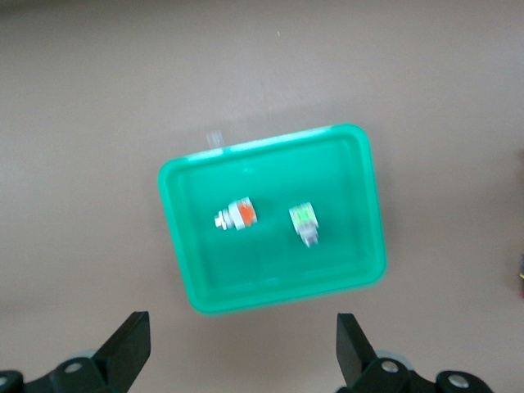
**i wonder if the green tray is wider than 54 cm
(A) No
(B) Yes**
A

**distance from camera to the green tray?
(A) 14.8 cm
(B) 95.0 cm
(C) 27.5 cm
(D) 51.1 cm**
D

